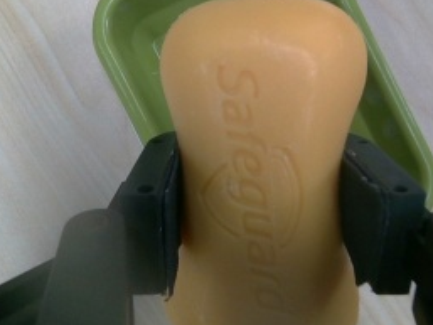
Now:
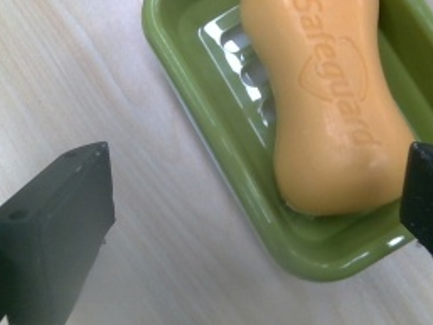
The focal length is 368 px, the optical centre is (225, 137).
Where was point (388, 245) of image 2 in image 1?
hidden
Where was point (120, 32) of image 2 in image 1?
[76, 31]
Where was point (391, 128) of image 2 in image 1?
moved
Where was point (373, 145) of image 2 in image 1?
moved
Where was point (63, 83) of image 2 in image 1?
[13, 79]
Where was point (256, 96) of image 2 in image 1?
hidden
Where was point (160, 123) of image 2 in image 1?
[113, 129]
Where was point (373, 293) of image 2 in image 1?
hidden
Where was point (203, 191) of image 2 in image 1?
hidden
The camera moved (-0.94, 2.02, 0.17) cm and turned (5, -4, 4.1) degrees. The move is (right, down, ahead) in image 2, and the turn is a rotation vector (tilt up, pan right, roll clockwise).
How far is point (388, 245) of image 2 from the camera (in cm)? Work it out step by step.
Match in image 1: hidden, so can't triangulate
Depth ~ 12.1 cm
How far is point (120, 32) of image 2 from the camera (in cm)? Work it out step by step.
Match in image 1: (76, 31)
Lens distortion: small
Corrected for the turn = (76, 31) rotated by (-5, 4, -4.1) degrees = (102, 77)
Parallax in y = 77 - 32 = 45 px
Pixels from centre = 77 - 137 = -60 px
Depth = (focal length * move down - pixels from centre * move ahead) / parallax = (368 * 2.02 - (-60) * 0.17) / 45 = (743.36 - (-10.2)) / 45 = 753.56 / 45 = 16.7 cm
